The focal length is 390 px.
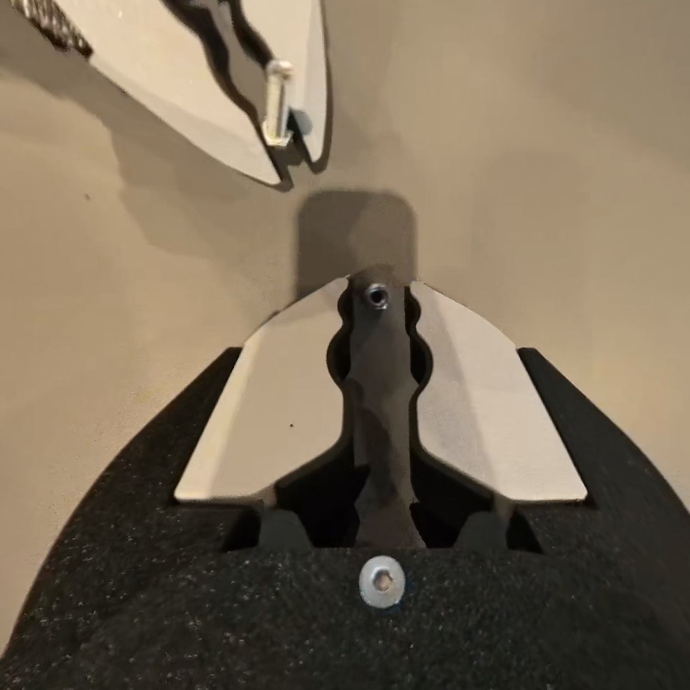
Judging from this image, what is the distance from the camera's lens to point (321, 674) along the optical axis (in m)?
0.044

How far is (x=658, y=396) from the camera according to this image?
6.39 inches

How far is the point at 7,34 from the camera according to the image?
0.487 ft

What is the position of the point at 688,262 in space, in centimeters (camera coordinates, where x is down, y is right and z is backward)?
(-4.1, 16.9, -16.9)

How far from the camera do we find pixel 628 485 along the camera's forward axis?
2.41 inches

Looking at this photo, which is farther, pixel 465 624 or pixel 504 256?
pixel 504 256

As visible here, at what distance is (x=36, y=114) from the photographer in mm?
148

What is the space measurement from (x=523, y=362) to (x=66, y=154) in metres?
0.172

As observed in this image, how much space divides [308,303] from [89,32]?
8.4cm

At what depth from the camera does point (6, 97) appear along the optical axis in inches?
5.79

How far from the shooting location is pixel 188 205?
0.151m

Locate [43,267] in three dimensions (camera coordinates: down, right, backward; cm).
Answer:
(-2.8, -10.3, -14.5)

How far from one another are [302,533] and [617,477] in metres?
0.052

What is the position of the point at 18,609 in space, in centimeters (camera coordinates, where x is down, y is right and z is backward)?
(8.0, -9.9, -13.8)

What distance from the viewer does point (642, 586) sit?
1.99 inches

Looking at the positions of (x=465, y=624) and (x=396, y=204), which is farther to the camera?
(x=396, y=204)

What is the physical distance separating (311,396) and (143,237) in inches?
4.20

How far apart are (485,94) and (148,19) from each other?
139 millimetres

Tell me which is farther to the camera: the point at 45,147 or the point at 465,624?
the point at 45,147

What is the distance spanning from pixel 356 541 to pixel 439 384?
0.091 meters

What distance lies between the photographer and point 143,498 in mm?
68
